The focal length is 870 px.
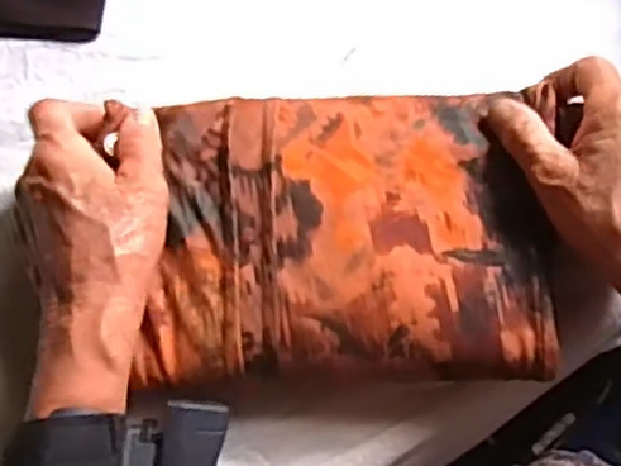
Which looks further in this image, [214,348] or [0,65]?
[0,65]

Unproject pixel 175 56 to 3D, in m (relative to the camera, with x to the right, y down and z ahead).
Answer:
(-0.078, -0.102, 0.511)

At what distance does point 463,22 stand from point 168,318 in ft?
0.778

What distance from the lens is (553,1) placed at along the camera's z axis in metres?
0.494

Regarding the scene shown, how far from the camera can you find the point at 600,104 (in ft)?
1.329

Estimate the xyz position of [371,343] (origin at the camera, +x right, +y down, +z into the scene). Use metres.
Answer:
(0.029, 0.052, 0.408)

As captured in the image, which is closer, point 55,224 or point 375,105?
point 55,224

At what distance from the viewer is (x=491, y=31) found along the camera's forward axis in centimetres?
49.6

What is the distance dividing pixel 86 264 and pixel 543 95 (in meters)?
0.237

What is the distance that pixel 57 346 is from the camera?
0.387 metres

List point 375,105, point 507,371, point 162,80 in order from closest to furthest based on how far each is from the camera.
point 507,371 < point 375,105 < point 162,80

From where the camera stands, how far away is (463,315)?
0.405 m

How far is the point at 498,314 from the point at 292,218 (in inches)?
4.30

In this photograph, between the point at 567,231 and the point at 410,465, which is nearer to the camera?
the point at 567,231

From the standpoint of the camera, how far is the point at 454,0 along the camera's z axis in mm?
505

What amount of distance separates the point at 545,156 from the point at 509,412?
14.0cm

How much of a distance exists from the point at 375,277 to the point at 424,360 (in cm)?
4.5

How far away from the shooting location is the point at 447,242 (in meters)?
0.421

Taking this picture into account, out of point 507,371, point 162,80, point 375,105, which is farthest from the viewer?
point 162,80

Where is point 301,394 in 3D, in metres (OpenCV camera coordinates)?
(-0.004, 0.081, 0.439)

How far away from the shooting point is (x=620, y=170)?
15.42 inches

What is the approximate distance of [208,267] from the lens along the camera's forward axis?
1.407 feet

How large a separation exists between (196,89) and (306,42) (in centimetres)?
6.9
